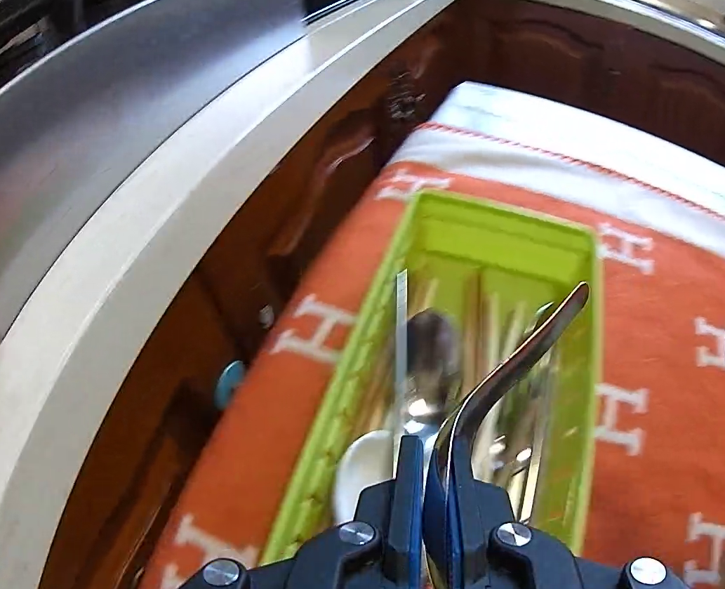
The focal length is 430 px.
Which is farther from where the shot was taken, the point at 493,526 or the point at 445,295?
the point at 445,295

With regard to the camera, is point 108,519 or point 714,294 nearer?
point 108,519

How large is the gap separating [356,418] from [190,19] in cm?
26.1

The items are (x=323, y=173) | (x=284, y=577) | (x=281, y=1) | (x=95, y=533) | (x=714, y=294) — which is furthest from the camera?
(x=323, y=173)

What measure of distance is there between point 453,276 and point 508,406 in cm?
9.6

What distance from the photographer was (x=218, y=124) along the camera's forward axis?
242 mm

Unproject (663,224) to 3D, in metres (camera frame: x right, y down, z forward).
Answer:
(0.256, -0.068, 0.306)

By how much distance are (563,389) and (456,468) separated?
0.461 ft

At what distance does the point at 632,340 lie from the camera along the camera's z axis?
23.7 centimetres

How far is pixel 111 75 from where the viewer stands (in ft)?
0.59

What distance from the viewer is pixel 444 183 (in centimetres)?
33.9

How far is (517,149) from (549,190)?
0.209 feet

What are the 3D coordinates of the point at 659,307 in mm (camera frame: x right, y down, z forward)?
(207, 4, 252)

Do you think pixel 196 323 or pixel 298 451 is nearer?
pixel 298 451

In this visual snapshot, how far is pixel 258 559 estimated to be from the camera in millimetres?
174

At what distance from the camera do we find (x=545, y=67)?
0.76 m

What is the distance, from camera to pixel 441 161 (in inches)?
14.18

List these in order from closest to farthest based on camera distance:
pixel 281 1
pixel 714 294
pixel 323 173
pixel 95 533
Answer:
pixel 95 533
pixel 714 294
pixel 281 1
pixel 323 173

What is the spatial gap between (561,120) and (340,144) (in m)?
0.25

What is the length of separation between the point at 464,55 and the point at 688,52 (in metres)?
0.48

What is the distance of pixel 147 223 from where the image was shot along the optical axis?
186mm

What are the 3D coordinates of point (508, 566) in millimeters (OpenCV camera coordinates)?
(26, 50, 65)

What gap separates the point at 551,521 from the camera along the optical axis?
0.15 metres
